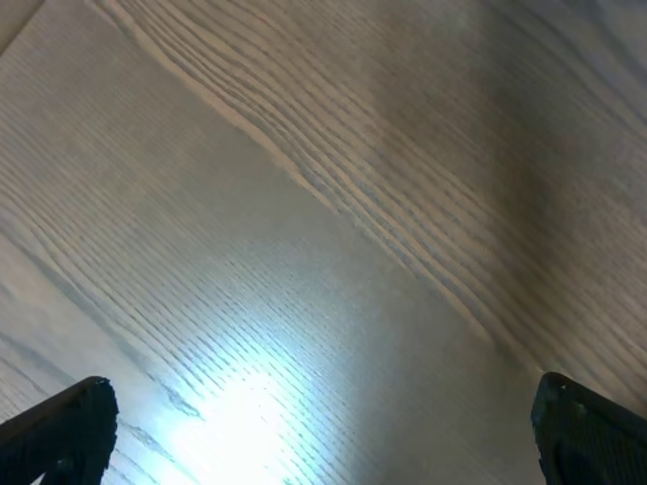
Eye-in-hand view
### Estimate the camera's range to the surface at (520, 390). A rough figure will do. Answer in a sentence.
Seen from the camera, the surface at (520, 390) lies at a depth of 13 inches.

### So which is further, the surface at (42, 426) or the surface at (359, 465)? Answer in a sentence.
When the surface at (42, 426) and the surface at (359, 465) are compared by camera distance, the farther is the surface at (359, 465).

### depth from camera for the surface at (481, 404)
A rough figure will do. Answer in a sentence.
Relative to the camera, the surface at (481, 404) sits at a depth of 13 inches.

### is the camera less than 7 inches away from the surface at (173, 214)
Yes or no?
no

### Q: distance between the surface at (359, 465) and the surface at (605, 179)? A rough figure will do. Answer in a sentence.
The Euclidean distance from the surface at (359, 465) to the surface at (605, 179) measures 11 inches.

